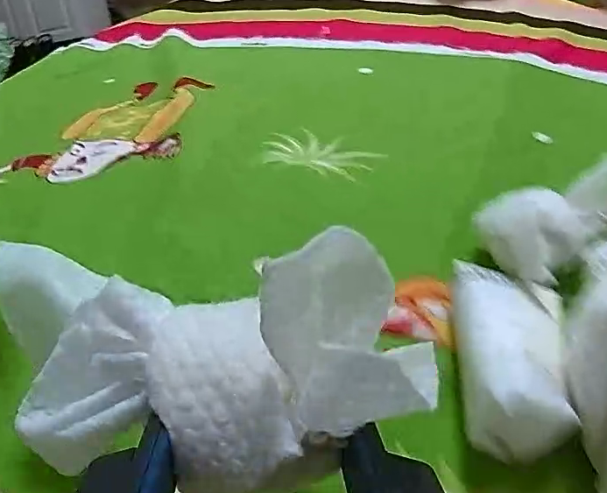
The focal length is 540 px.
> Looking at this photo, what's the depth of the point at (x=60, y=309)?
A. 131 mm B. 222 mm C. 378 mm D. 77 mm
A
> Looking at this photo, what's the depth of the point at (x=314, y=420)?
A. 97 mm B. 201 mm C. 46 mm
A
> Looking at this photo, what's the depth of the point at (x=83, y=294)?
A. 134 mm B. 259 mm
A
> Looking at this photo, what's the depth of the point at (x=301, y=101)?
A. 364 mm B. 219 mm
A
> Looking at this photo, what's the depth of the point at (x=463, y=122)?
A. 484 mm B. 228 mm C. 332 mm
C
> Looking at this photo, what's the depth of the point at (x=370, y=48)?
A. 440 mm B. 161 mm C. 266 mm
A
